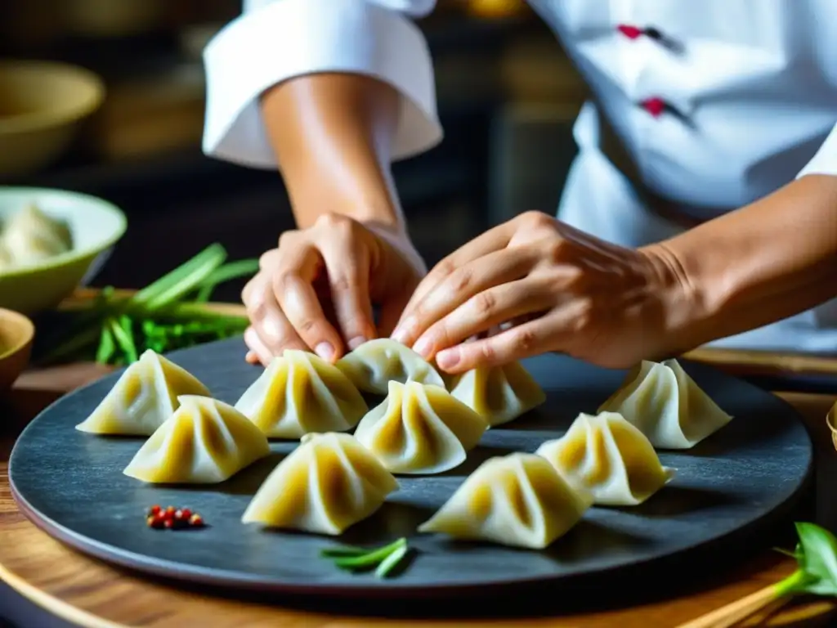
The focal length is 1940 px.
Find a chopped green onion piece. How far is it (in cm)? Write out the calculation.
Position in the image: (369, 557)
Edge pixels: (337, 566), (406, 545)
Size in the image = sqrt((406 - 337)**2 + (566 - 545)**2) = 72 px
Physical size ~ 3.0 cm
Distance from the camera = focal length * physical size / size in the image = 1940 * 3.0 / 72 = 80.8 cm
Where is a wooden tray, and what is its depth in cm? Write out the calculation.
Position in the image: (291, 562)
Edge pixels: (15, 498), (801, 492)
Size in the image = sqrt((801 - 15)**2 + (498 - 492)**2) = 786 px
Physical size ~ 35.1 cm
Distance from the camera = focal length * physical size / size in the image = 1940 * 35.1 / 786 = 86.6 cm
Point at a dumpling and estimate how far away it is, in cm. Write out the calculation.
Position in the image: (511, 504)
Edge pixels: (418, 527), (589, 495)
Size in the image = sqrt((589 - 418)**2 + (527 - 495)**2) = 174 px
Physical size ~ 7.5 cm
Distance from the camera = focal length * physical size / size in the image = 1940 * 7.5 / 174 = 83.6 cm
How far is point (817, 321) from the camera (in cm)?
121.2
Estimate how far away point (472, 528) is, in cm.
83.5
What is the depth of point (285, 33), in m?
1.210
